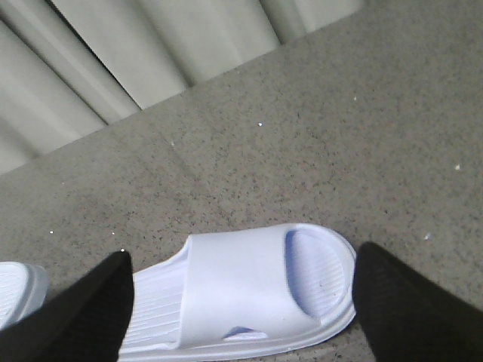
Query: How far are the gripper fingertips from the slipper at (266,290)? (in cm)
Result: Around 15.1cm, I'd say.
